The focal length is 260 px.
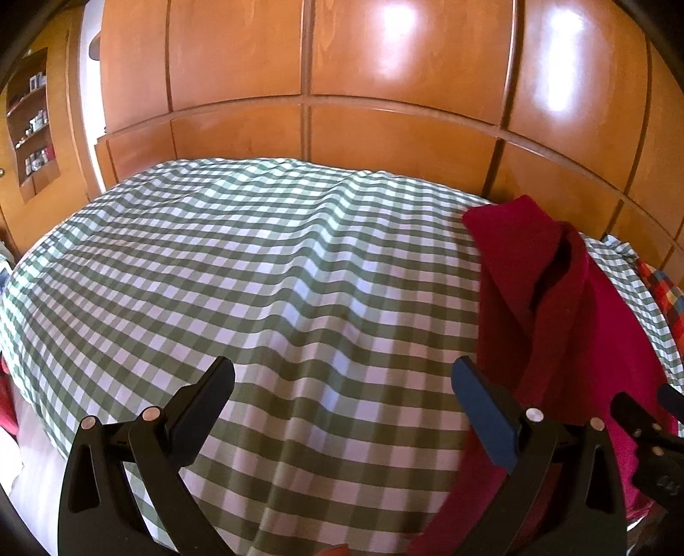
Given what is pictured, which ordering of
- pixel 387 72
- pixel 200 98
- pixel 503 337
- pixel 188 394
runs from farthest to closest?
pixel 200 98, pixel 387 72, pixel 503 337, pixel 188 394

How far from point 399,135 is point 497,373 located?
464 millimetres

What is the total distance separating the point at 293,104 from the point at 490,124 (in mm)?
404

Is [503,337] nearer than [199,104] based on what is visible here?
Yes

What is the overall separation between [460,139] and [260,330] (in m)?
0.498

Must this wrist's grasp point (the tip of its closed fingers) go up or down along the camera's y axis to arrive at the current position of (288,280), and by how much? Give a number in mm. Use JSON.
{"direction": "up", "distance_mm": 40}

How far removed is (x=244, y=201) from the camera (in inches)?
14.75

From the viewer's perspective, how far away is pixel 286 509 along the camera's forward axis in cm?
10.4

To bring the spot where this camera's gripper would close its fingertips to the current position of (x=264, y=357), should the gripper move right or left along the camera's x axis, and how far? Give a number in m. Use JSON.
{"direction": "left", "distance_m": 0.053}

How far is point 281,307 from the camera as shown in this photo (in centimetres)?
20.7

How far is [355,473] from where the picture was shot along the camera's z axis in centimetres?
13.0

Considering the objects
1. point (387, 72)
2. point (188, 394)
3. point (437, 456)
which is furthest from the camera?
point (387, 72)

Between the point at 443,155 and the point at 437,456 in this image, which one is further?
the point at 443,155

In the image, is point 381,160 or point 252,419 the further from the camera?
point 381,160

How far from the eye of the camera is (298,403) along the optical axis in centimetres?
15.3

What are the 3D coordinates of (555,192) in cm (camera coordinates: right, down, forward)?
(48.4, -21.2, 41.3)

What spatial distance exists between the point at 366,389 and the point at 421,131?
481mm

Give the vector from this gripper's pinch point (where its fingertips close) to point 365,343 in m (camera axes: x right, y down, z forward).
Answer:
(0.021, 0.010, 0.075)

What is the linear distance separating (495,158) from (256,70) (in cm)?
53.6

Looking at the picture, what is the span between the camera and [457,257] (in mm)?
284

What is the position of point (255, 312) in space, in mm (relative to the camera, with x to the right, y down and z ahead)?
(-74, 22, 221)

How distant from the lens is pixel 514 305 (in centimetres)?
20.2

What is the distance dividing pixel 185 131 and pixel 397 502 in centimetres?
80.2

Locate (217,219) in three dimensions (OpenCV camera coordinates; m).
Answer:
(-0.175, -0.097, 0.338)

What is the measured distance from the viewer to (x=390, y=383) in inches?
7.04

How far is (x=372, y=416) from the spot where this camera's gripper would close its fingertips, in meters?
0.064

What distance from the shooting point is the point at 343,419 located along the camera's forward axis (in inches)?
6.23
